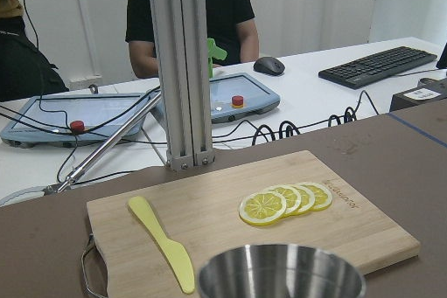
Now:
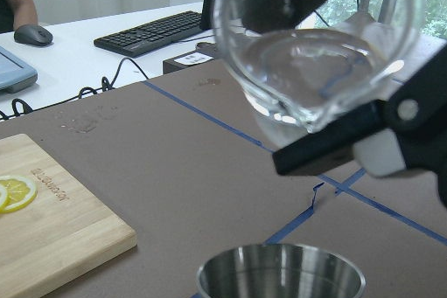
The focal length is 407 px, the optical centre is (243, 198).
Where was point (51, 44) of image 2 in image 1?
[282, 74]
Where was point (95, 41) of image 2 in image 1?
[320, 73]
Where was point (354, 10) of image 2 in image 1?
out of view
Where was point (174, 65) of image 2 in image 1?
[404, 99]
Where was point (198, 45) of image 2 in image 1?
[421, 80]
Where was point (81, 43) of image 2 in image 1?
[307, 74]
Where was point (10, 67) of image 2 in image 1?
[259, 93]
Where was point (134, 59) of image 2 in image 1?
[355, 91]
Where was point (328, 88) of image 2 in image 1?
out of view
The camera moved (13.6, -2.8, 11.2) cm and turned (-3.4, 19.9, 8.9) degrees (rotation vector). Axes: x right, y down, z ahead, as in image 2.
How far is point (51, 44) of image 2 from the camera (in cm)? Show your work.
Match in image 1: (282, 74)
Lens distortion: small
With the camera's turn undone = (282, 74) rotated by (3.4, -19.9, -8.9) degrees = (115, 48)
Disparity in x = 115 - 51 = 64 px
Pixels from centre = 115 - 243 = -128 px
Depth = (focal length * move right - pixels from centre * move ahead) / disparity = (407 * 13.6 - (-128) * 11.2) / 64 = (5535.2 - (-1433.6)) / 64 = 6968.8 / 64 = 108.9 cm
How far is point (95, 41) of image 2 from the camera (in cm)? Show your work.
Match in image 1: (320, 73)
Lens distortion: small
With the camera's turn undone = (320, 73) rotated by (3.4, -19.9, -8.9) degrees = (155, 46)
Disparity in x = 155 - 95 = 60 px
Pixels from centre = 155 - 243 = -88 px
Depth = (focal length * move right - pixels from centre * move ahead) / disparity = (407 * 13.6 - (-88) * 11.2) / 60 = (5535.2 - (-985.6)) / 60 = 6520.8 / 60 = 108.7 cm
